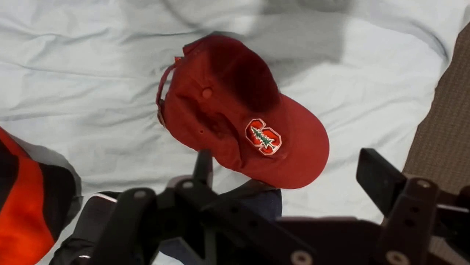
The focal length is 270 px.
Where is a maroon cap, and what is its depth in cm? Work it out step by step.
Location: (227, 110)
Edges: (215, 158), (274, 80)
Size in pixels = √((274 - 215)² + (158 - 80)²) = 98 px
True size ≈ 13.2 cm
Depth = focal length × true size / size in pixels = 270 × 13.2 / 98 = 36.4 cm
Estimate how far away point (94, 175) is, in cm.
43.6
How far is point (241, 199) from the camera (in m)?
0.41
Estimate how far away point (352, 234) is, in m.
0.09
